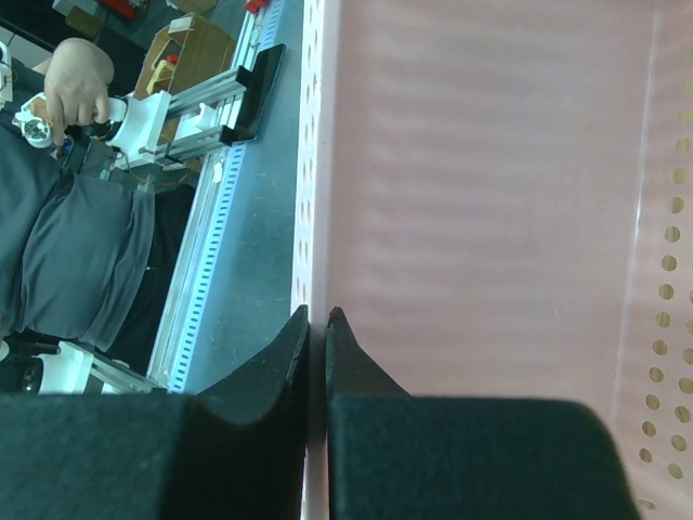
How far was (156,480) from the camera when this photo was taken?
32 mm

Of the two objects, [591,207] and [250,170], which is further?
[250,170]

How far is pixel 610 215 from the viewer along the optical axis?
0.249 m

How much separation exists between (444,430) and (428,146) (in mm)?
200

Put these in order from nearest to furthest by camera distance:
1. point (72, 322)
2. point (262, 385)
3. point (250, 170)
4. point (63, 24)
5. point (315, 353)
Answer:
point (262, 385) → point (315, 353) → point (250, 170) → point (72, 322) → point (63, 24)

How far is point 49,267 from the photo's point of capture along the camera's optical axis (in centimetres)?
88.5

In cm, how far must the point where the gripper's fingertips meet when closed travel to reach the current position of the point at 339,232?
7.0

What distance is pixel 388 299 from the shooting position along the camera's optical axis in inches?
8.77

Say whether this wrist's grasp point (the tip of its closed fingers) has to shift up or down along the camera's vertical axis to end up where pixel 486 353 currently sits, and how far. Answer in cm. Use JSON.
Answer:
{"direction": "down", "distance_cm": 3.0}

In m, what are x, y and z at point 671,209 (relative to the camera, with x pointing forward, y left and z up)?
(0.241, -0.168, 0.026)

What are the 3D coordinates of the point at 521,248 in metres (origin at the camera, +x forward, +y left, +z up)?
(0.239, -0.089, 0.006)

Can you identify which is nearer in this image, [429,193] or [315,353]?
[315,353]

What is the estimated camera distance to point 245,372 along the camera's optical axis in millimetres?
93

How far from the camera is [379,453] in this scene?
3.2 centimetres

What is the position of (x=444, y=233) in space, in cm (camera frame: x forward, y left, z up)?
(22.7, -4.8, 1.3)

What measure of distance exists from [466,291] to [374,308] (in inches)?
1.94

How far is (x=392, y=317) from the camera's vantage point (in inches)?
8.84

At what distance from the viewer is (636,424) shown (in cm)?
25.9

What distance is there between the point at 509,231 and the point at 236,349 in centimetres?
44.9

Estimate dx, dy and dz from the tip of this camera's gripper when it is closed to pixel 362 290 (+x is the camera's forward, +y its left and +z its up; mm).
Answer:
(69, -16, 4)

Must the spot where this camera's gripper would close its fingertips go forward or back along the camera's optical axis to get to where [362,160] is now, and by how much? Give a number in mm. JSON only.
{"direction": "forward", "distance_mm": 63}

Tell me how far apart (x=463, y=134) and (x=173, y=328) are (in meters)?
0.624

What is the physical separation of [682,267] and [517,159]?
102 millimetres

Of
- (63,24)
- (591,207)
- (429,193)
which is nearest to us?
(429,193)

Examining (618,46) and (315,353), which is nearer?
(315,353)

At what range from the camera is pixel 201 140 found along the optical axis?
2.617 feet

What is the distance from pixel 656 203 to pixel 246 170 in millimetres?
570
